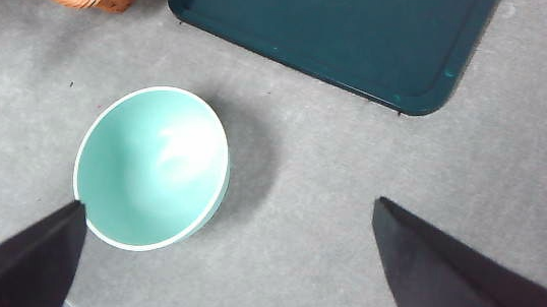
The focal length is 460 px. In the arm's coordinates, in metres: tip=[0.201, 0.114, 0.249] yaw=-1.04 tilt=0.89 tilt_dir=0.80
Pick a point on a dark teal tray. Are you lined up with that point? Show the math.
Dark teal tray: at (374, 3)
Where the gripper would land if lowered vertically: (331, 290)
Error right in the picture ≈ 0.058 m
Error up in the picture ≈ 0.222 m
Picture right, in the arm's axes = (cos(yaw), sin(yaw)) = (cos(-1.04), sin(-1.04)) = (0.506, -0.862)
Picture up, in the arm's axes = (-sin(yaw), cos(yaw)) = (0.862, 0.506)
Move = error right × picture right + error up × picture up = 0.058 × (0.506, -0.862) + 0.222 × (0.862, 0.506) = (0.221, 0.062) m
New position = tip + move = (0.201, 0.114) + (0.221, 0.062) = (0.422, 0.176) m
Distance to move = √(0.221² + 0.062²) = 0.230 m
Lined up (within 0.02 m)? 0.230 ≥ 0.02, so no
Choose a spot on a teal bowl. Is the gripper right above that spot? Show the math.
Teal bowl: at (150, 178)
Where the gripper would land if lowered vertically: (331, 290)
Error right in the picture ≈ -0.141 m
Error up in the picture ≈ 0.090 m
Picture right, in the arm's axes = (cos(yaw), sin(yaw)) = (cos(-1.04), sin(-1.04)) = (0.506, -0.862)
Picture up, in the arm's axes = (-sin(yaw), cos(yaw)) = (0.862, 0.506)
Move = error right × picture right + error up × picture up = -0.141 × (0.506, -0.862) + 0.090 × (0.862, 0.506) = (0.006, 0.167) m
New position = tip + move = (0.201, 0.114) + (0.006, 0.167) = (0.207, 0.281) m
Distance to move = √(0.006² + 0.167²) = 0.167 m
Lined up (within 0.02 m)? 0.167 ≥ 0.02, so no
